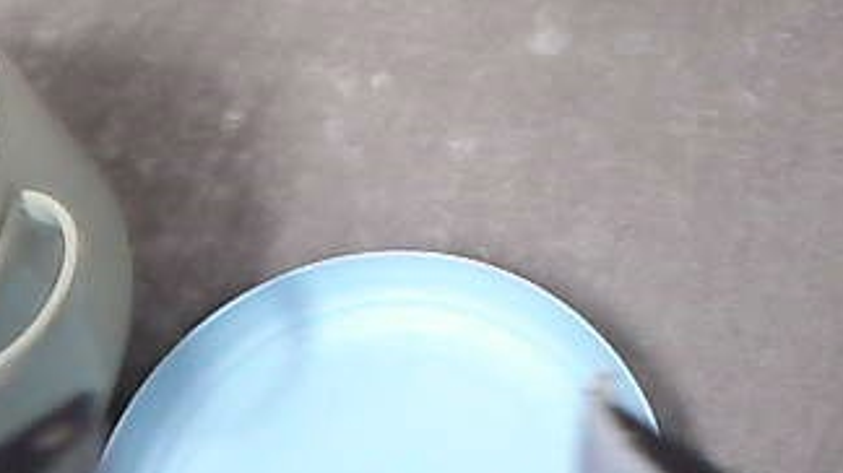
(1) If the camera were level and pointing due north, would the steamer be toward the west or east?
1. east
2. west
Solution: 2
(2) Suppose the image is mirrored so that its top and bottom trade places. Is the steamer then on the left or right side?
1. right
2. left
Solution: 2
